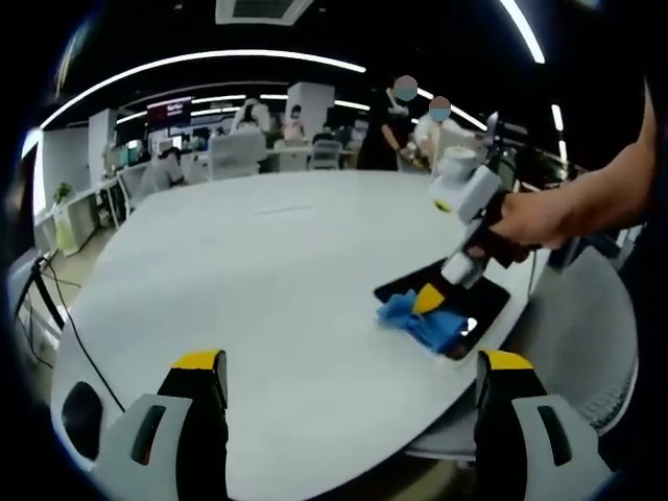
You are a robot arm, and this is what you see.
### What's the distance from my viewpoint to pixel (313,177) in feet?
approximately 3.6 feet

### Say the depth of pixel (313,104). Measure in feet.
approximately 13.6 feet

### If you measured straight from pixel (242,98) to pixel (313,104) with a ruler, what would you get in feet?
approximately 5.5 feet

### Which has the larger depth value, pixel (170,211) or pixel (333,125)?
pixel (333,125)

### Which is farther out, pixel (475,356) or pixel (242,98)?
pixel (242,98)

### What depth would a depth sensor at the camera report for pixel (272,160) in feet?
approximately 9.3 feet

